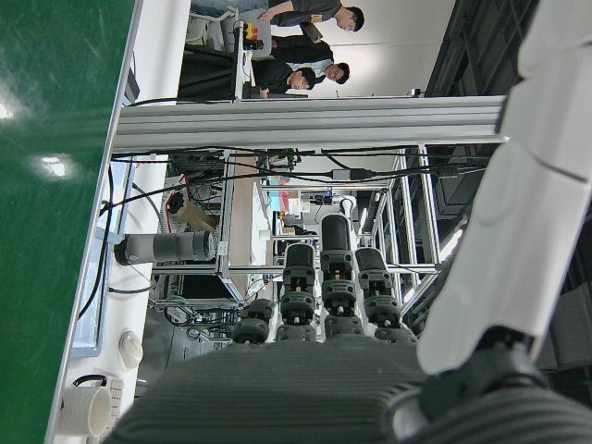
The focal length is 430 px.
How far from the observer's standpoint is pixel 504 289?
8.1 cm

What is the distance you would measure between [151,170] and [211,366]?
1180mm

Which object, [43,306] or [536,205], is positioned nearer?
[536,205]

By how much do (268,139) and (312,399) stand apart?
1.724 ft

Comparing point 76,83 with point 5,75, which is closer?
point 5,75

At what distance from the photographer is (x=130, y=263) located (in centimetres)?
105.9

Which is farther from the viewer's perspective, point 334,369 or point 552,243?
point 334,369

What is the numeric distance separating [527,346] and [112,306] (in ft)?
3.45

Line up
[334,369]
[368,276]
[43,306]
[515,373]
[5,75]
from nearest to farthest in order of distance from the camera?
[515,373] < [334,369] < [368,276] < [5,75] < [43,306]

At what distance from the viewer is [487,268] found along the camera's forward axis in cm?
8.3

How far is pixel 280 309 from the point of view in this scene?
230 millimetres

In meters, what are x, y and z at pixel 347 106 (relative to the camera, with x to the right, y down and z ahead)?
(0.069, -0.163, 0.592)

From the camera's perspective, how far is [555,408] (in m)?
0.07

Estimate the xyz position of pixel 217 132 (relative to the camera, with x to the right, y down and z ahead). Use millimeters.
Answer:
(-110, -128, 593)

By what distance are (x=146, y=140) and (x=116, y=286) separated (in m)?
0.56

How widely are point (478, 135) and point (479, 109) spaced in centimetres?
3.6

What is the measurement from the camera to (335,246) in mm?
222

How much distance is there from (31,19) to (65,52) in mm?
45

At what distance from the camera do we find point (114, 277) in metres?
1.02

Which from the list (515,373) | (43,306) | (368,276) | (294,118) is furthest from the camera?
(294,118)

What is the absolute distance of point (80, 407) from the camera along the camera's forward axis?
0.74 metres

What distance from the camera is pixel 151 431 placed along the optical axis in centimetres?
8.5

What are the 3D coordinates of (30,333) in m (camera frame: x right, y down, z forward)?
(-0.190, 0.078, 0.306)
